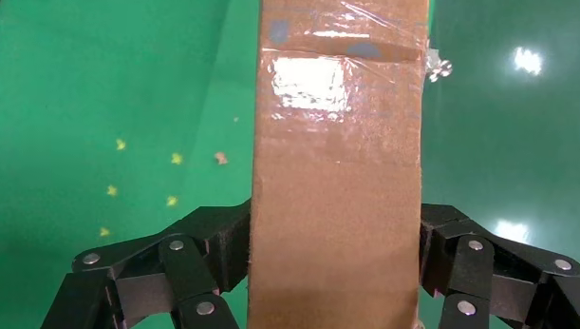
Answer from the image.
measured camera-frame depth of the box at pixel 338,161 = 12.2 cm
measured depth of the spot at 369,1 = 12.2 cm
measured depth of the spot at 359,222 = 12.2 cm
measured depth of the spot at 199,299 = 9.0 cm
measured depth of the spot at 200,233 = 11.9 cm
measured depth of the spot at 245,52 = 48.0 cm
